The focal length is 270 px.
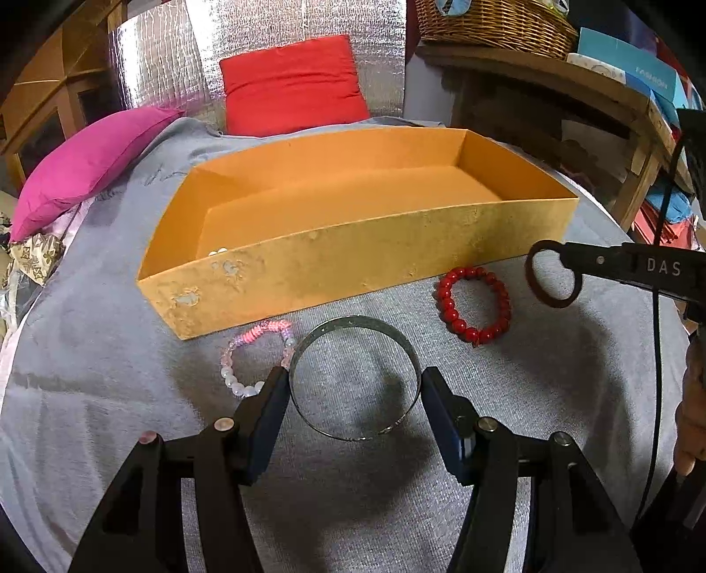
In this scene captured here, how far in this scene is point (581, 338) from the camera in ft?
0.501

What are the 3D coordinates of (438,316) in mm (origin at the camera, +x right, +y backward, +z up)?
(56, -172, -9)

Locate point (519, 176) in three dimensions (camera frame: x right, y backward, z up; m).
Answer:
(0.191, -0.244, 0.144)

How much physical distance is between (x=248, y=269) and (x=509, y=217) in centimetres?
18.0

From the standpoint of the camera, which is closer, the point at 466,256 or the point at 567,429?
the point at 567,429

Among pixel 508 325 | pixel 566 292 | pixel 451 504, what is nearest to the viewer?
pixel 451 504

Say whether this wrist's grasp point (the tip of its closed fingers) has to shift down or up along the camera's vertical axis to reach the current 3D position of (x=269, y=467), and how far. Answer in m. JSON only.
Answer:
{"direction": "down", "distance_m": 0.051}

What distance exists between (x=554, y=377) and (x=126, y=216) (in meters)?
0.571

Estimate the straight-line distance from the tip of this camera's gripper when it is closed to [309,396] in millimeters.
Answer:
32

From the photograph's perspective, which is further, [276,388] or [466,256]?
[466,256]

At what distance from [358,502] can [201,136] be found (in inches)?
25.95

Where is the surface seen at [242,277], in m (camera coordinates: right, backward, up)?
(-0.062, -0.144, 0.014)

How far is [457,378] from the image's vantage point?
0.144 meters

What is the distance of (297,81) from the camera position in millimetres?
552

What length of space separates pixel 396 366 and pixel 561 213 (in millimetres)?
202

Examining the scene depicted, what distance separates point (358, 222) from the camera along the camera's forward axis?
14.0 cm

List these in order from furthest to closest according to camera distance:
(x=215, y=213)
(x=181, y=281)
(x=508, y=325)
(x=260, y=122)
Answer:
(x=260, y=122)
(x=215, y=213)
(x=508, y=325)
(x=181, y=281)

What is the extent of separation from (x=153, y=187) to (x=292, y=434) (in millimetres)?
472

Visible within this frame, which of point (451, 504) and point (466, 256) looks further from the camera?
point (466, 256)

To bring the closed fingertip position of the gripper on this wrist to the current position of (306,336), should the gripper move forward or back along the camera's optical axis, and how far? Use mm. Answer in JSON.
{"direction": "forward", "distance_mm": 33}

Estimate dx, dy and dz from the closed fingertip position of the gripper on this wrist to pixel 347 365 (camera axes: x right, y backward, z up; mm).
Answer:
(-3, -23, -1)

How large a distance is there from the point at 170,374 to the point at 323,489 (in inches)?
4.98

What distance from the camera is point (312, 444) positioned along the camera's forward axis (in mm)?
125

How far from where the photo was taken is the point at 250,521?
96 millimetres

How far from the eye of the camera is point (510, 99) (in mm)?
618

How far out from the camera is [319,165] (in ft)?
0.953

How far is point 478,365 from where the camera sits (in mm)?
148
